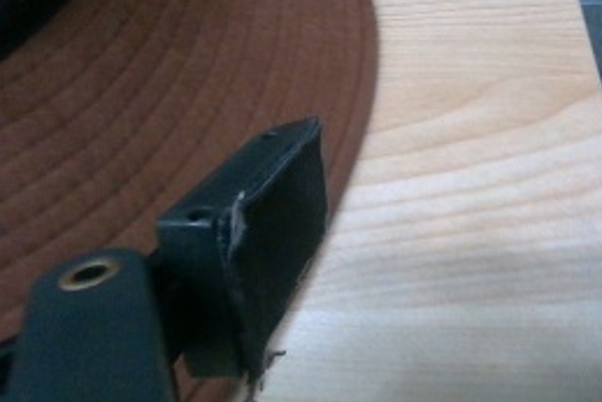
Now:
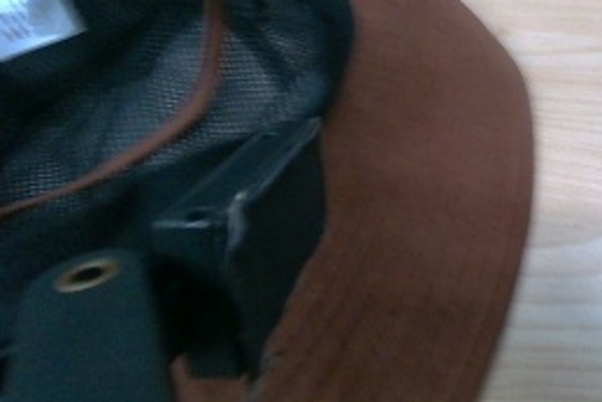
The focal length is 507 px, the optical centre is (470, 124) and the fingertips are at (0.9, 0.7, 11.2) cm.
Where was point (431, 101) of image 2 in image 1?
[252, 2]
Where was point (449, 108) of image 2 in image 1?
[275, 8]
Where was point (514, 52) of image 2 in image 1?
out of view
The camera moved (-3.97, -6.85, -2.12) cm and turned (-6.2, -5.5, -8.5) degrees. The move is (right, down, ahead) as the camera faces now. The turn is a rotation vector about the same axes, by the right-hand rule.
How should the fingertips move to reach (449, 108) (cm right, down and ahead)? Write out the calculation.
Same point in image 1: (275, 8)
Lens distortion: small
With the camera's turn undone = (275, 8) rotated by (6.2, 5.5, 8.5) degrees = (347, -71)
Shift in y = -71 − 108 = -179 px
Pixels from centre = -71 − 124 = -195 px
Depth = (focal length × move down − pixels from centre × move ahead) / shift = (507 × (-6.85) − (-195) × (-2.12)) / (-179) = (-3472.95 − 413.4) / (-179) = -3886.35 / (-179) = 21.7 cm
Right of the camera = (x − centre x) × depth / focal length = (449 − 470) × 21.7 / 507 = -0.9 cm
Down from the camera = (y − centre y) × depth / focal length = (108 − 124) × 21.7 / 507 = -0.7 cm
From the fingertips = (right, down, depth) − fingertips = (-0.9, -0.7, 21.7) − (0.9, 0.7, 11.2) = (-1.8, -1.4, 10.5) cm
Would closing now pinch that exact spot? no
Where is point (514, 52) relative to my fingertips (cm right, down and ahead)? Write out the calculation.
Same point in image 1: out of view, so can't triangulate
Estimated depth ≈ 26.2 cm
Right of the camera = (x − centre x) × depth / focal length = (514 − 470) × 26.2 / 507 = 2.3 cm
Down from the camera = (y − centre y) × depth / focal length = (52 − 124) × 26.2 / 507 = -3.7 cm
From the fingertips = (right, down, depth) − fingertips = (2.3, -3.7, 26.2) − (0.9, 0.7, 11.2) = (1.4, -4.4, 15.0) cm
Would closing now pinch that exact spot? no
